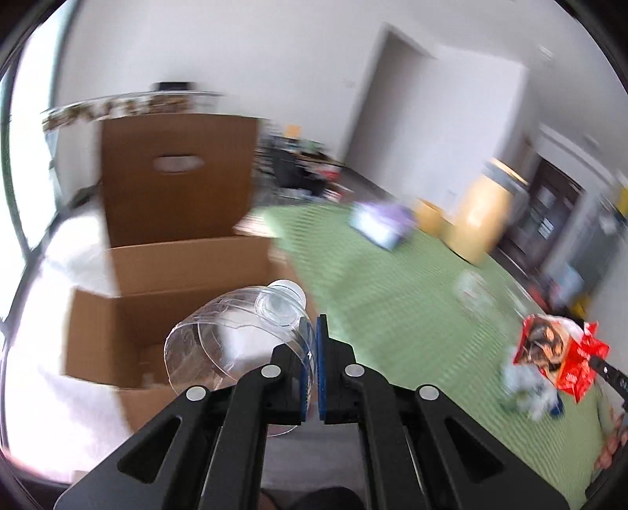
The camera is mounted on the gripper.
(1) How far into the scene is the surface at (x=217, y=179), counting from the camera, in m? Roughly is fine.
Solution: That's 0.49m.
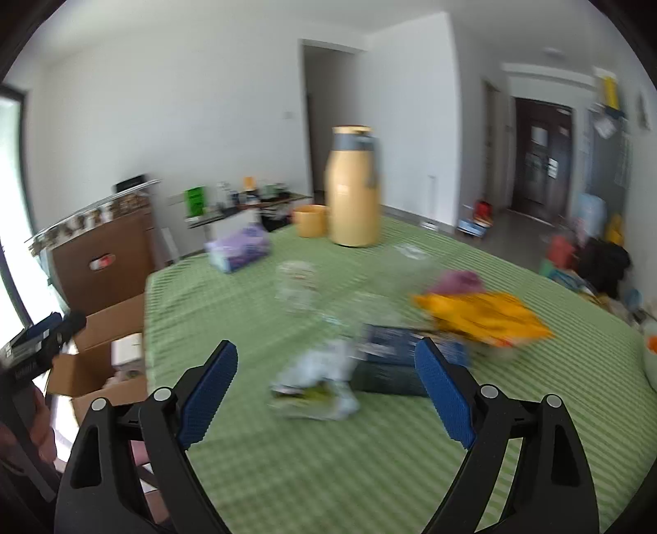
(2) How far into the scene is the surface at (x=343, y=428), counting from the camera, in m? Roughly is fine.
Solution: That's 0.24m.
